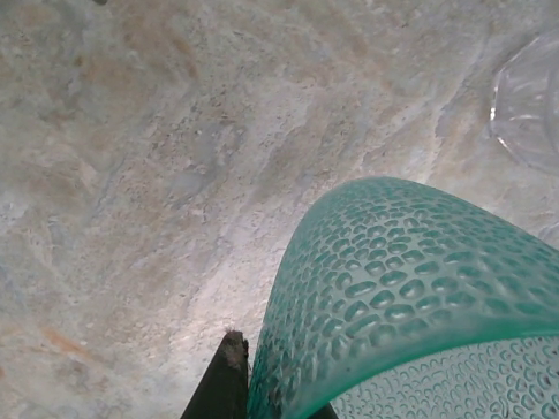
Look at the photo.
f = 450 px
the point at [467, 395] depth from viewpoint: 0.12 m
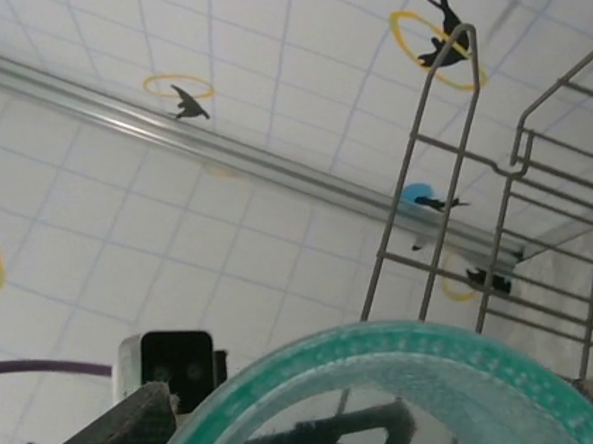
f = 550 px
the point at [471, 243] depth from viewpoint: 0.76 m
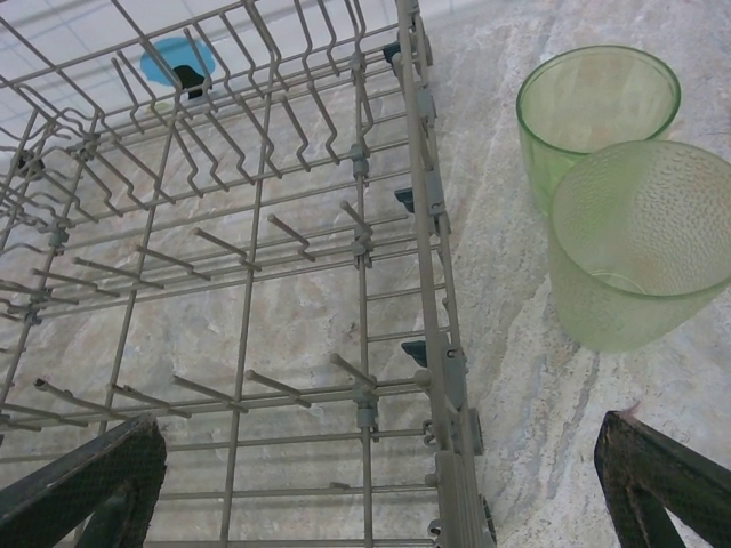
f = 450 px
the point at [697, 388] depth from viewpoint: 0.25 m
